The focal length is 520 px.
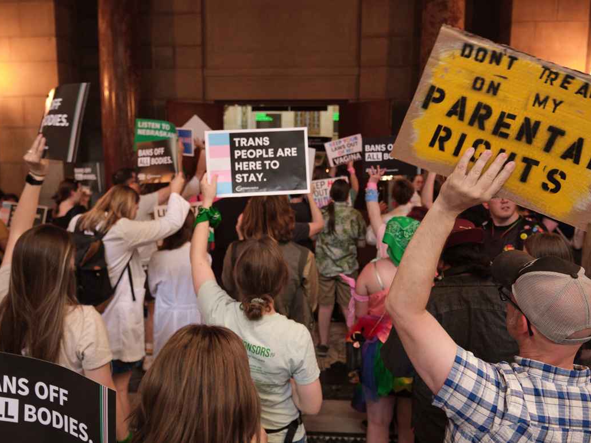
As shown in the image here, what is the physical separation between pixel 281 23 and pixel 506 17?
3.52m

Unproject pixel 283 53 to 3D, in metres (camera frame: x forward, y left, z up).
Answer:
(8.59, 0.20, 2.80)

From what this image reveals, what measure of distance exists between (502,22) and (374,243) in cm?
520

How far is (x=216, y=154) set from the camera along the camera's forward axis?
3.34 meters

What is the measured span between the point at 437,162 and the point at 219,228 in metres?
3.51

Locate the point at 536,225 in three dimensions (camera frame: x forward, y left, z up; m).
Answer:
(3.65, -1.69, -0.03)

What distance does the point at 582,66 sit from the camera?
7.82m

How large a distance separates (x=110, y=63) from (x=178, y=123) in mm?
1353

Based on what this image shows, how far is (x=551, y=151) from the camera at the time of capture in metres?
1.40

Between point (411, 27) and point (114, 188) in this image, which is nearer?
point (114, 188)

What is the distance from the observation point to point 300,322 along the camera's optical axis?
11.2ft

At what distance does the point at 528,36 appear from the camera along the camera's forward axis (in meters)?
7.81

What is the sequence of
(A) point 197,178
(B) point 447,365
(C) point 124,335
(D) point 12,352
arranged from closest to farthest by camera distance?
(B) point 447,365, (D) point 12,352, (C) point 124,335, (A) point 197,178

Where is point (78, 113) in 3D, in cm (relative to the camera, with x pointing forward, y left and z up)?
(286, 120, 60)

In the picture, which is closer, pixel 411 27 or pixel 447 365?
pixel 447 365

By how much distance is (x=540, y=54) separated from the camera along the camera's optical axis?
7.78 m

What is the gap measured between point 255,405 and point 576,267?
0.92m

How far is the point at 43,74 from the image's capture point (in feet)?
27.5

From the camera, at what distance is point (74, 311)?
2.08 metres

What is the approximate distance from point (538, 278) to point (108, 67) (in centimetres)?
768

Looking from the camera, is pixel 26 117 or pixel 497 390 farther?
pixel 26 117

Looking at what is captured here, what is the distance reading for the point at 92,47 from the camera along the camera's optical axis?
29.2 feet

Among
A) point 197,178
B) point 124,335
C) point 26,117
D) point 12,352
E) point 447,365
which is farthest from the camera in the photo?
point 26,117
